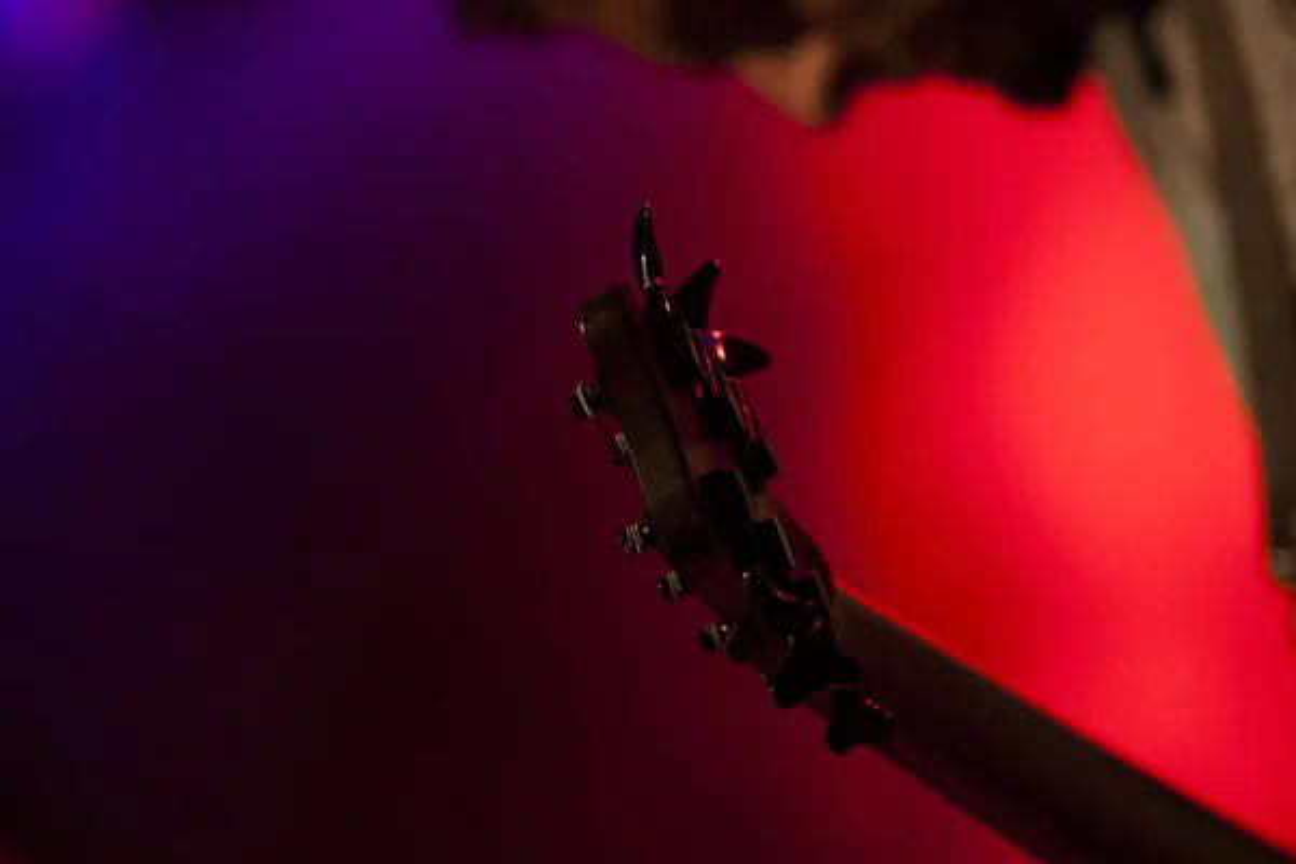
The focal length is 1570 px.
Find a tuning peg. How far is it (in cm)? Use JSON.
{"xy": [646, 249], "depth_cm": 51.1}
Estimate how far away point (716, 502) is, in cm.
48.1
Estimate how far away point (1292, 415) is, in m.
0.667
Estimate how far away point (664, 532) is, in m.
0.469
